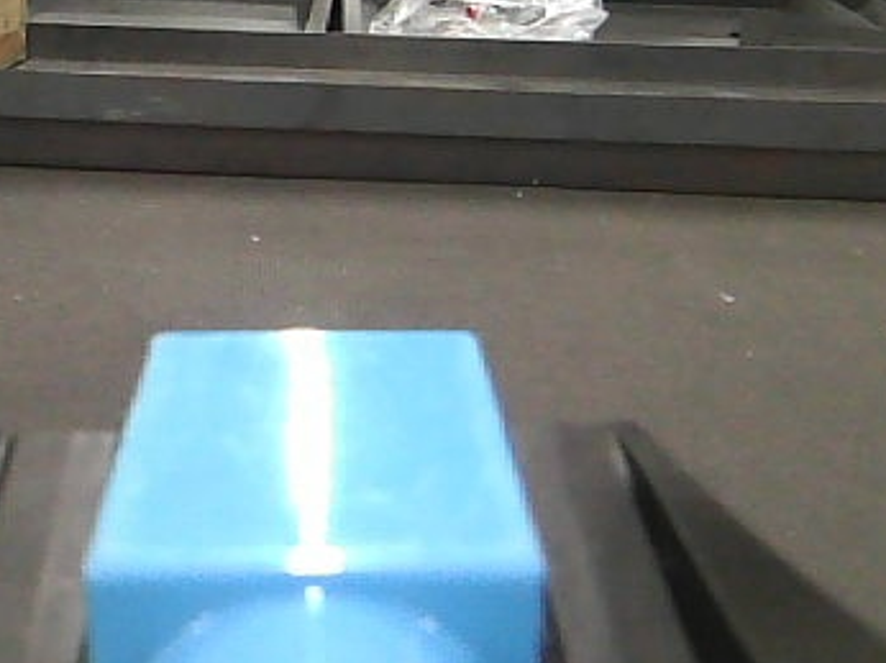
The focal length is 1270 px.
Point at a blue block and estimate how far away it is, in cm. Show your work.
Location: (318, 556)
Opposite edges: (88, 581), (544, 581)
Size in the image = 544 - 88 = 456 px
True size ~ 2.8 cm
Distance from the camera = focal length * true size / size in the image = 1270 * 2.8 / 456 = 7.8 cm
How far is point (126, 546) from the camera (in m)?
0.08
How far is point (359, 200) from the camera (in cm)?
89.4
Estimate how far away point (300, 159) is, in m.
0.93
